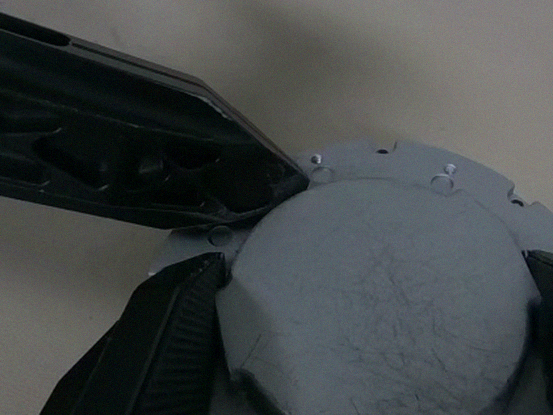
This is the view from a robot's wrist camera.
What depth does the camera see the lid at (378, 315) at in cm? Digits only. 8.5
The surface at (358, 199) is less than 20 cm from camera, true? Yes
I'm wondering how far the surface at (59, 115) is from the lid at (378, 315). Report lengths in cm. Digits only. 5.9
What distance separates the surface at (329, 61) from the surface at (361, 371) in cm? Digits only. 12.2
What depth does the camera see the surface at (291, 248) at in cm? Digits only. 9.3
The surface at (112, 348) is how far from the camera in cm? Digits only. 6.6
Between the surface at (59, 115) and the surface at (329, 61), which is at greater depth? surface at (329, 61)
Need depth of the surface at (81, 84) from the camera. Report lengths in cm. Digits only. 7.9
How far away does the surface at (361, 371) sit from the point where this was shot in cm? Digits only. 8.0
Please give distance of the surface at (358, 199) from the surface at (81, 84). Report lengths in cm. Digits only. 5.2
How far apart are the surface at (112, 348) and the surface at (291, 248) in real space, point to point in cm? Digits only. 3.7
